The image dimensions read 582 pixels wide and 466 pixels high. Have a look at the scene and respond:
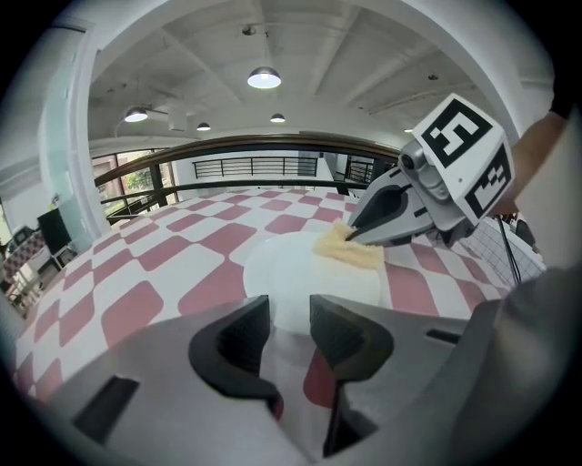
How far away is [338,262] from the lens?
0.533 ft

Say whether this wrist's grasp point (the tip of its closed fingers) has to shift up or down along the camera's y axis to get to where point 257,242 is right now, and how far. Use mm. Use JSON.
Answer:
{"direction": "up", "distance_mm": 34}

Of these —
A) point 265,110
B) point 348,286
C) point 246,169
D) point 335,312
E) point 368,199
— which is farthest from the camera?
point 246,169

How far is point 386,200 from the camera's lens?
15.2 centimetres

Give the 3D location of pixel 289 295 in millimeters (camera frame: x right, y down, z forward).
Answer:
(1, 64, 126)

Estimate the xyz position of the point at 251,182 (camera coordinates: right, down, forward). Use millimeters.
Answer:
(-194, -245, 675)

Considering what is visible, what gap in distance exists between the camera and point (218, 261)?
16.7cm

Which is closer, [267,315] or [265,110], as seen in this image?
[267,315]

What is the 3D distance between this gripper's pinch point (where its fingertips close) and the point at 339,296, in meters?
0.055

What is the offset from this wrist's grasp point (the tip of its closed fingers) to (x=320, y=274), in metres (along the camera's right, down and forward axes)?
(0.028, -0.003, 0.039)

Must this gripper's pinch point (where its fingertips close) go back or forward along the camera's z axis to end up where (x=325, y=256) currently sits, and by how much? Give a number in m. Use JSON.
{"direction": "forward", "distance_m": 0.062}

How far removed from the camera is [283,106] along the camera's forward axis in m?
3.629

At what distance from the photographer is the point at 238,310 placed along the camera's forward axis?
8.0 centimetres

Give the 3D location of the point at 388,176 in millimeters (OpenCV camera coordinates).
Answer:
(125, -67, 143)

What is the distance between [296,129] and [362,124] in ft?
7.920

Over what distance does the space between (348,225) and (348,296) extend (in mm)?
89

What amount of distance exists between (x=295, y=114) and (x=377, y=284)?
17.751 feet

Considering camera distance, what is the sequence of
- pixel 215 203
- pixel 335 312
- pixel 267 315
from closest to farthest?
pixel 335 312, pixel 267 315, pixel 215 203

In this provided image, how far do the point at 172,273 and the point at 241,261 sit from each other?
9.4 cm

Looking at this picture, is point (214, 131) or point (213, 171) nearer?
point (214, 131)

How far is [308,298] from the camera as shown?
0.131 meters

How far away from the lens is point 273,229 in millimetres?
243

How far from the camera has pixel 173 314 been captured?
0.097 metres

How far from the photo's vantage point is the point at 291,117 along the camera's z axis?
391.1 centimetres

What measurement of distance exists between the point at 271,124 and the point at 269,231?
17.559 ft

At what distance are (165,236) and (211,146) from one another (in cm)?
56.6

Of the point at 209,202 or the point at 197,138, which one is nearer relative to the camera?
the point at 209,202
